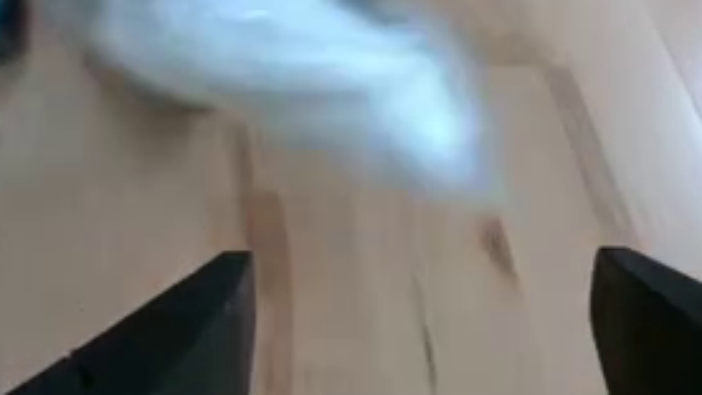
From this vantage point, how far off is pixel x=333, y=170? It's roughly 24.1 cm from the lens.
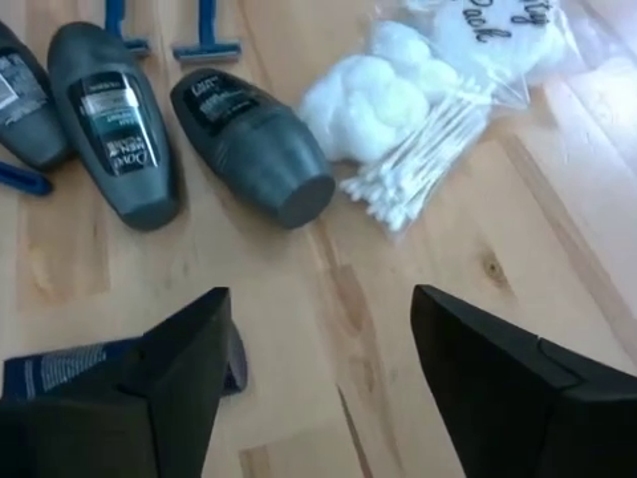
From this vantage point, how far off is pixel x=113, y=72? It's roughly 20.0 cm from the lens.
